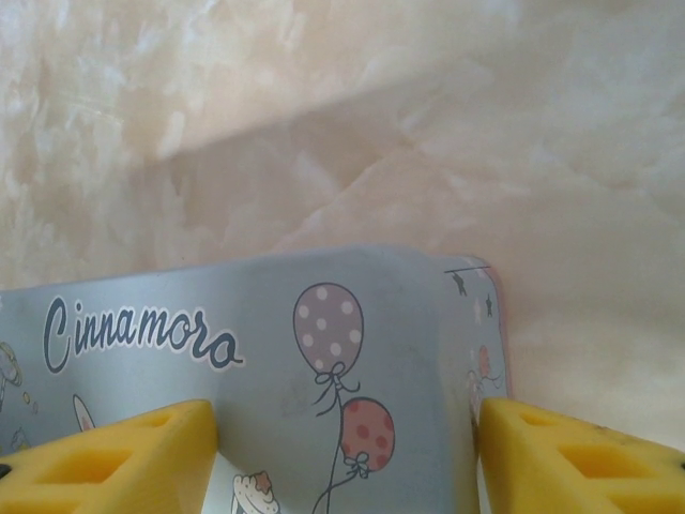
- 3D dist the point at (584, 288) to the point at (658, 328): 2.0 cm
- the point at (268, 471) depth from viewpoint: 8.9 cm
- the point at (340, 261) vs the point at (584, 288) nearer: The point at (340, 261)
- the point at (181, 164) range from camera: 20.8 cm
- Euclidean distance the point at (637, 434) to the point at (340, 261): 10.1 cm
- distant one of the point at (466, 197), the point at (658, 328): The point at (466, 197)
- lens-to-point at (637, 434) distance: 11.5 cm
